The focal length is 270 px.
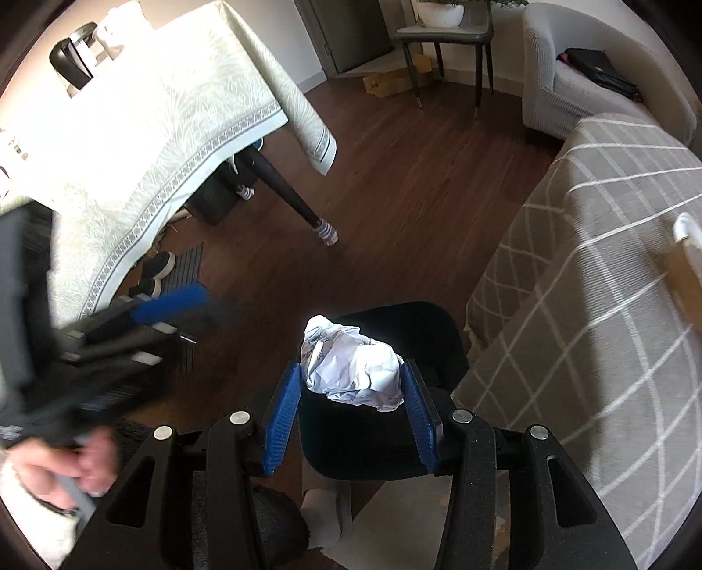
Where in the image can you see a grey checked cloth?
(591,272)

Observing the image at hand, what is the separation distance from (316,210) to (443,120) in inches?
28.87

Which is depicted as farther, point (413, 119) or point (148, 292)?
point (413, 119)

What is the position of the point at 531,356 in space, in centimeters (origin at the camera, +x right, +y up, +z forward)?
(9.1, -3.1, 11.1)

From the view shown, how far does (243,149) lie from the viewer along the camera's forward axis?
0.481 metres

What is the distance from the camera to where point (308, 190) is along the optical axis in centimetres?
97.2

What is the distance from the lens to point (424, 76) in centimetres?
112.9

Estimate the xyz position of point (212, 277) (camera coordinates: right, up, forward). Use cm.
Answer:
(-51.7, 6.6, 91.7)

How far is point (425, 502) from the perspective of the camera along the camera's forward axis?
1.431 ft

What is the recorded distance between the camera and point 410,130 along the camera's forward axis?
0.999 m

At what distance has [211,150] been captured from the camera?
357mm

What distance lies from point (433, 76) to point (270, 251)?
1400mm

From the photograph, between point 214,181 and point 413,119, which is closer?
point 214,181

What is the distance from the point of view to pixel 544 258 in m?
0.157

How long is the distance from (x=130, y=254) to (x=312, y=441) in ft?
1.314

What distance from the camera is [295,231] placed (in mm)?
888

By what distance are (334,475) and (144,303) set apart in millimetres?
277

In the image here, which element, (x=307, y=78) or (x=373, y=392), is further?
(x=307, y=78)

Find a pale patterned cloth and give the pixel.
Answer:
(132,132)
